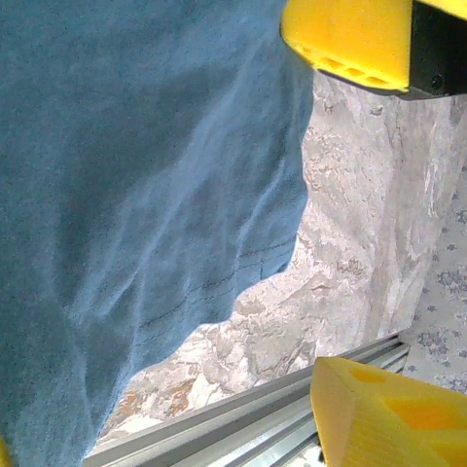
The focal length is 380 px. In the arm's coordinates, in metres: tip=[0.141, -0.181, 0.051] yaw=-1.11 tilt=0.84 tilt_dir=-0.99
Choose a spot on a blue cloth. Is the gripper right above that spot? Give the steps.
Blue cloth: pixel (88, 170)
Where the gripper would land: (101, 320)
Error right in the image: about 0.001 m
Error up in the image: about 0.045 m
Image right, in the arm's axes = (cos(yaw), sin(yaw)) = (cos(-1.11), sin(-1.11)) = (0.445, -0.896)
Image up, in the arm's axes = (-sin(yaw), cos(yaw)) = (0.896, 0.445)
Move = error right * image right + error up * image up = 0.001 * (0.445, -0.896) + 0.045 * (0.896, 0.445) = (0.041, 0.019) m
New position = tip + move = (0.141, -0.181) + (0.041, 0.019) = (0.182, -0.162) m
Distance to move = sqrt(0.041^2 + 0.019^2) = 0.045 m
Lined up (within 0.02 m)? 0.045 >= 0.02, so no
